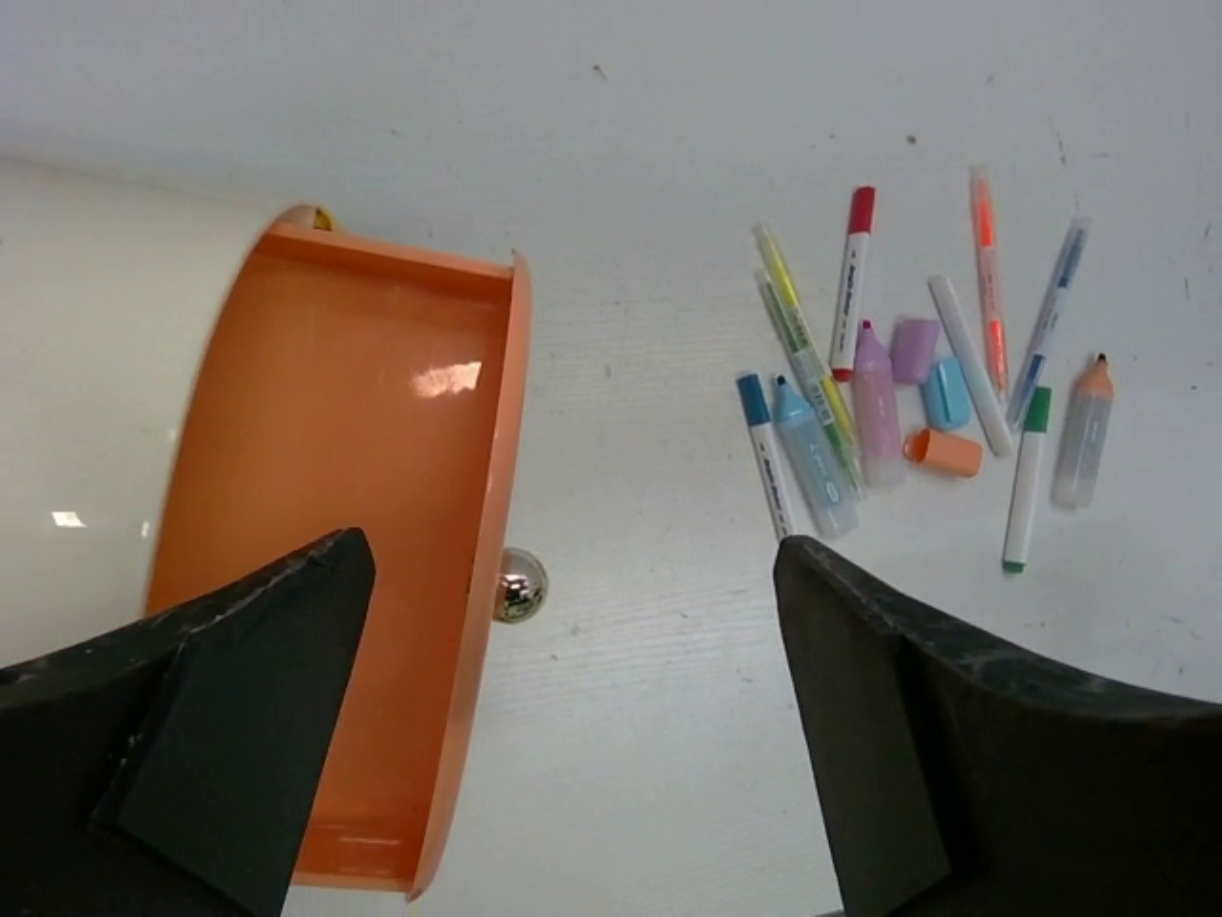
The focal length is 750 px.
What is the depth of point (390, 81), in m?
0.419
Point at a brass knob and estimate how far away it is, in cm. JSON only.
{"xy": [524, 577], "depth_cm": 22.2}
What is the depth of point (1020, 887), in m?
0.067
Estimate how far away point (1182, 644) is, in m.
0.514
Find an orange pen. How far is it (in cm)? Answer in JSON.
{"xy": [982, 201], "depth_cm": 48.4}
